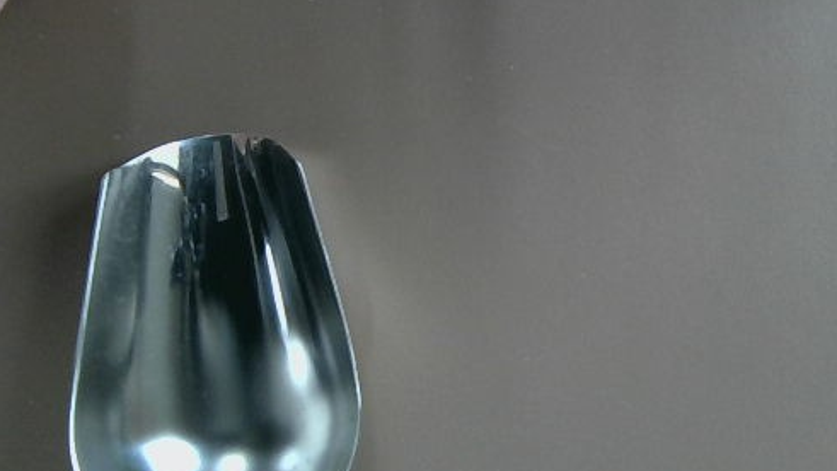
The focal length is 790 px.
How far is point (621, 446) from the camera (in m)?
0.31
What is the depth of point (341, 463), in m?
0.27
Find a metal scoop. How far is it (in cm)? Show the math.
Pixel: (215, 408)
Opposite edges: (78, 354), (356, 383)
Apparent span = √((356 - 78)² + (383 - 354)²) = 280 px
Actual span ≈ 9.4 cm
Depth = focal length × actual span / apparent span = 790 × 9.4 / 280 = 26.5 cm
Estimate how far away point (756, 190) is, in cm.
30.9
